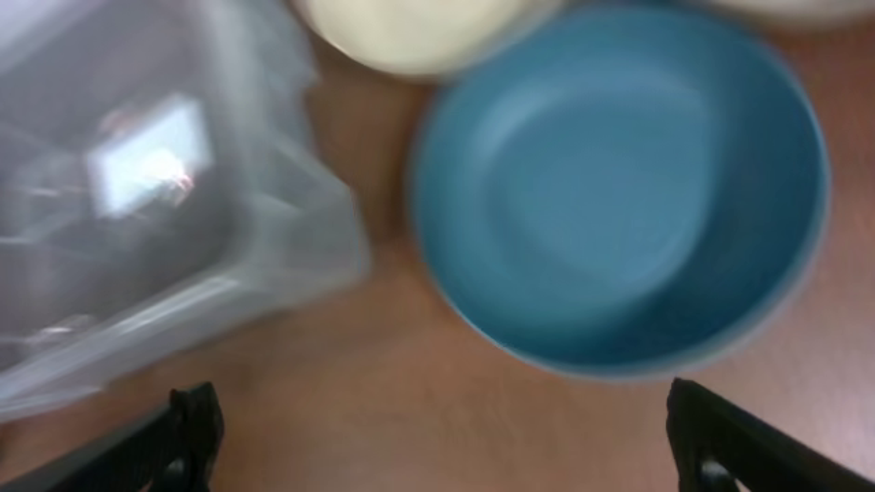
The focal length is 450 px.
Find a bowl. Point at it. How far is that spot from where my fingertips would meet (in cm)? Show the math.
Where the fingertips would meet: pixel (432, 407), depth ≈ 9.5 cm
Bowl: pixel (621, 175), depth ≈ 26.8 cm
Forward = object depth - fingertip depth = 26.8 - 9.5 = 17.3 cm
Right of the fingertips ≈ 11.4 cm
Down from the fingertips ≈ -7.6 cm
Total distance = sqrt(forward^2 + right^2 + down^2) = sqrt(17.3^2 + 11.4^2 + (-7.6)^2) = 22.1 cm
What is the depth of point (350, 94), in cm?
34.4
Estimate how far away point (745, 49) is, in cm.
22.0
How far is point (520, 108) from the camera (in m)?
0.282
